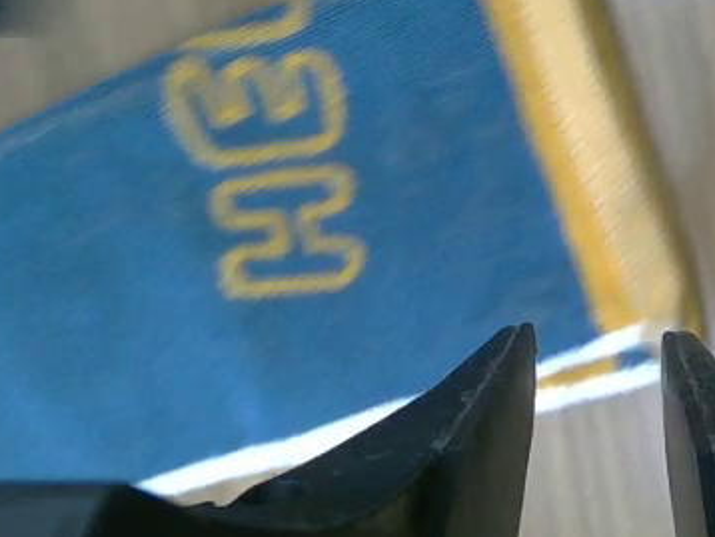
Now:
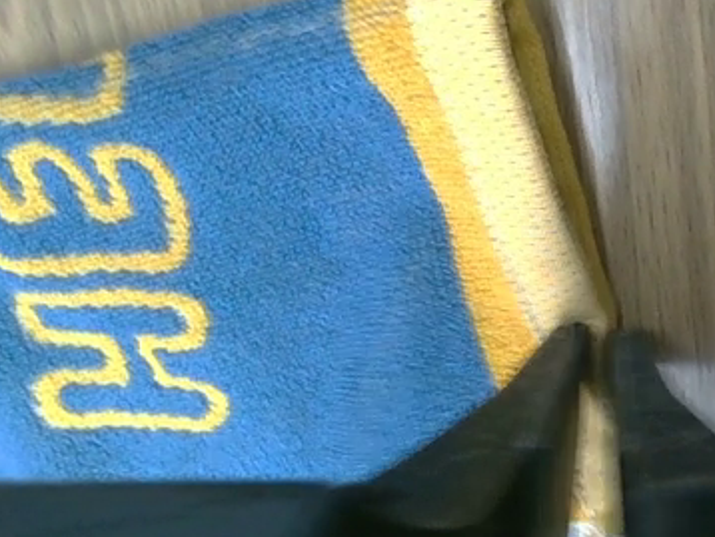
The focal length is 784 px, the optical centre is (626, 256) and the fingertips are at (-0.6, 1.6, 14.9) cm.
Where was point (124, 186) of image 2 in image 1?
[302, 84]
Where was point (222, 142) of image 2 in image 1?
[370, 41]
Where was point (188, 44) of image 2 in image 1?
out of view
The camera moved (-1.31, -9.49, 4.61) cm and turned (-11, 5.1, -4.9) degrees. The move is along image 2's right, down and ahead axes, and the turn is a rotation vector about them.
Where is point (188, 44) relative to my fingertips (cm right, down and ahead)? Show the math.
Same point in image 1: out of view, so can't triangulate
Depth by eye ≈ 13.6 cm
Right of the camera = (x − centre x) × depth / focal length = (188 − 626) × 13.6 / 784 = -7.6 cm
Down from the camera = (y − centre y) × depth / focal length = (44 − 256) × 13.6 / 784 = -3.7 cm
From the fingertips = (right, down, depth) − fingertips = (-7.6, -3.7, 13.6) − (-0.6, 1.6, 14.9) = (-7.0, -5.3, -1.3) cm
Between the fingers? no
